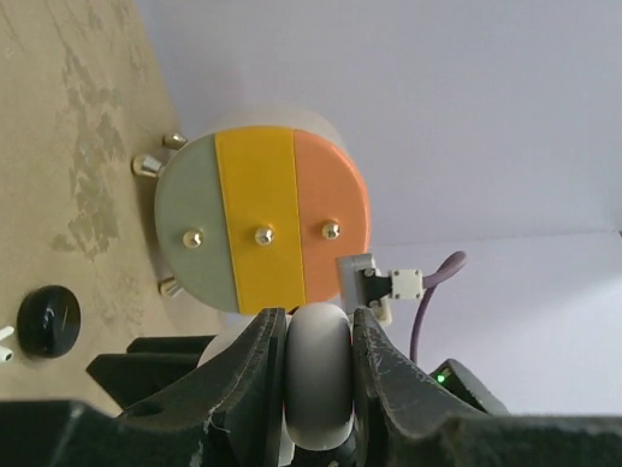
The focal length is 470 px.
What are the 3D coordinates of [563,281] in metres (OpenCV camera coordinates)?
(0.564, 0.106, 1.003)

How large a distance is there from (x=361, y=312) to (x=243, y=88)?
61.6cm

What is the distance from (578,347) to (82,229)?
93.0cm

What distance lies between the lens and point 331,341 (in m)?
0.132

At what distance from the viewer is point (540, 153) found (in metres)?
0.836

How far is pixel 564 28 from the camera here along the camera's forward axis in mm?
630

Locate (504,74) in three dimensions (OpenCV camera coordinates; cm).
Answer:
(29.3, -24.2, 69.0)

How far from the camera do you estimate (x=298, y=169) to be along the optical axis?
1.635 feet

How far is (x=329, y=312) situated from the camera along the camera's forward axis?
5.53 inches

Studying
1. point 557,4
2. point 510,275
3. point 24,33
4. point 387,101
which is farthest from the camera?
point 510,275

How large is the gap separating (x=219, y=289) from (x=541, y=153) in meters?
0.640

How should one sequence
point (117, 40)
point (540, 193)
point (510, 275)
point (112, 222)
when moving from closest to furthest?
point (112, 222)
point (117, 40)
point (540, 193)
point (510, 275)

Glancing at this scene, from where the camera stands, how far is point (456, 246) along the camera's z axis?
106.4 centimetres

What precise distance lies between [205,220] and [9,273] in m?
0.230

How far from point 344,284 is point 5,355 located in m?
0.198

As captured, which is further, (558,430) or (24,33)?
(24,33)

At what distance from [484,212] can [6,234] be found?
88.2cm

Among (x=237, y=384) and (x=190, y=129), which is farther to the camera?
(x=190, y=129)

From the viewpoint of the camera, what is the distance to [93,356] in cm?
40.4

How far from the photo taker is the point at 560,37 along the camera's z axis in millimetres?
642

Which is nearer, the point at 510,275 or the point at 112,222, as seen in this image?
the point at 112,222

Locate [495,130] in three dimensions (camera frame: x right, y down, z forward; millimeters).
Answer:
(317, -177, 786)

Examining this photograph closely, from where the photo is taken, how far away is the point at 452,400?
0.077 m
